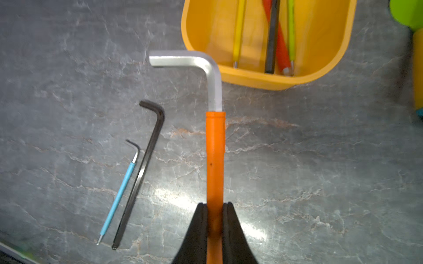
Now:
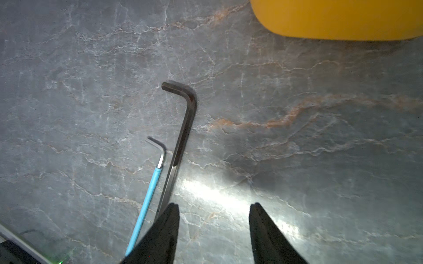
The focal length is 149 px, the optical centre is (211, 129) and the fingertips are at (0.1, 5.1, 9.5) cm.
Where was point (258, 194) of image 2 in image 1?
[202, 179]
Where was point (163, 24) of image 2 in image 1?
[143, 60]
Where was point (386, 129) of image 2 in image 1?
[273, 138]
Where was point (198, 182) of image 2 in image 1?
[162, 172]
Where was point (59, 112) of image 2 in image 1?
[46, 117]
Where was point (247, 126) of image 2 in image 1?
[197, 134]
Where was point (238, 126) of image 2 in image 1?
[191, 134]
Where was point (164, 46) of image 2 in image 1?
[143, 75]
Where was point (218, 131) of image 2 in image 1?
[178, 137]
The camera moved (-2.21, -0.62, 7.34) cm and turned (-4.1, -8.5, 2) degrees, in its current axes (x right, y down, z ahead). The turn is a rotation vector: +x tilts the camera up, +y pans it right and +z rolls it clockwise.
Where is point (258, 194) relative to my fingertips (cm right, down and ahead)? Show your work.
In image 1: (202, 179)
Lens distortion: small
With the camera's turn undone = (202, 179) rotated by (4.1, 8.5, -2) degrees = (226, 167)
Shift in x = 226 − 258 = -32 px
Pixels from centre = 226 − 211 = 15 px
Depth = (focal length × move right − pixels from centre × move ahead) ÷ shift = (149 × (-2.21) − 15 × 7.34) ÷ (-32) = (-329.29 − 110.1) ÷ (-32) = -439.39 ÷ (-32) = 13.7 cm
Right of the camera ≈ 4.3 cm
Down from the camera ≈ 5.6 cm
From the fingertips = (right, down, depth) − fingertips = (4.3, 5.6, 13.7) − (0.1, 5.1, 9.5) = (4.2, 0.5, 4.2) cm
Between the fingers? no
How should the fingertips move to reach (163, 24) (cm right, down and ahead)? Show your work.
In image 1: (143, 60)
Lens distortion: small
With the camera's turn undone = (143, 60) rotated by (4.1, 8.5, -2) degrees = (164, 53)
Shift in y = 53 − 24 = 29 px
Pixels from centre = 53 − 129 = -76 px
Depth = (focal length × move down − pixels from centre × move ahead) ÷ shift = (149 × (-0.62) − (-76) × 7.34) ÷ 29 = (-92.38 − (-557.84)) ÷ 29 = 465.46 ÷ 29 = 16.1 cm
Right of the camera ≈ -5.2 cm
Down from the camera ≈ -10.7 cm
From the fingertips = (right, down, depth) − fingertips = (-5.2, -10.7, 16.1) − (0.1, 5.1, 9.5) = (-5.3, -15.8, 6.6) cm
Between the fingers? no
